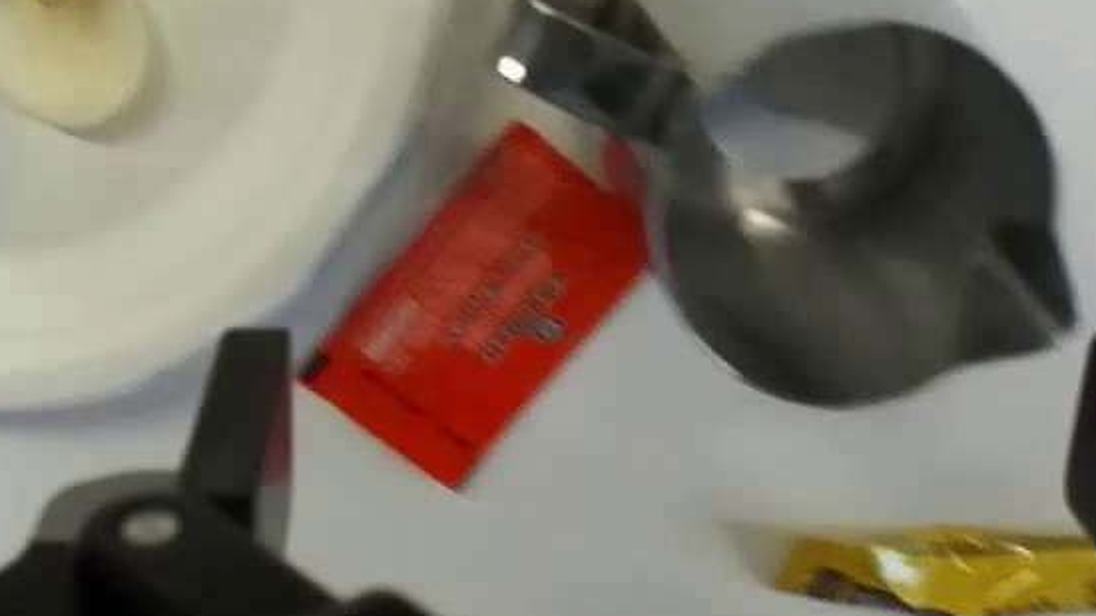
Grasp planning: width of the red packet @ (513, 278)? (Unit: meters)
0.046 m.
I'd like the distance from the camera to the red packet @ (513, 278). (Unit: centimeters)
33.9 cm.
